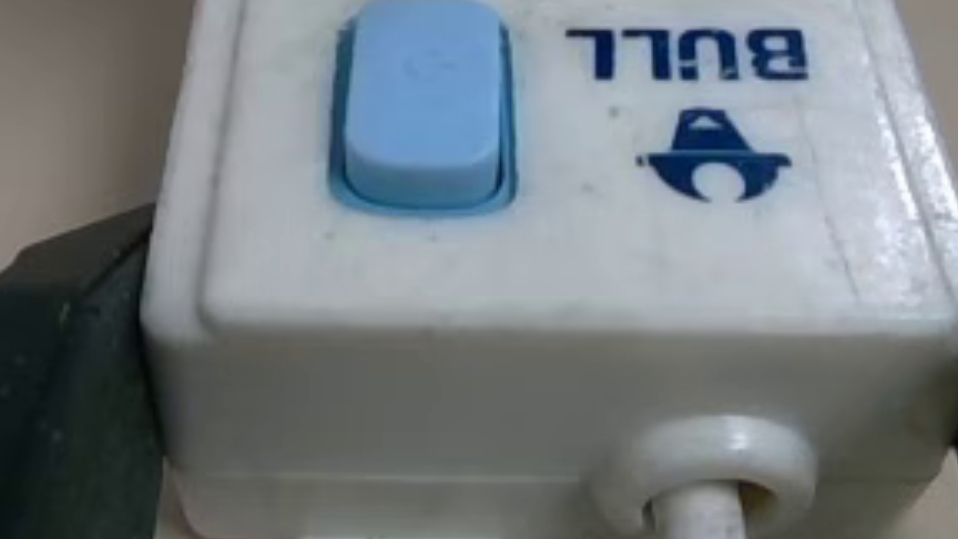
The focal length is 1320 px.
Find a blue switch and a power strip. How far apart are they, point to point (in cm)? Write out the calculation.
Blue switch: at (424, 121), depth: about 9.0 cm
Power strip: at (563, 217), depth: about 8.9 cm
Offset in the image plane: about 1.2 cm
Depth offset = 9.0 - 8.9 = 0.1 cm
Total distance = sqrt(offset in the image plane^2 + depth offset^2) = sqrt(1.2^2 + 0.1^2) = 1.2 cm
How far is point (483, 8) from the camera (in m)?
0.098
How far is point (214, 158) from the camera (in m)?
0.094
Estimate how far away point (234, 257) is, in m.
0.086
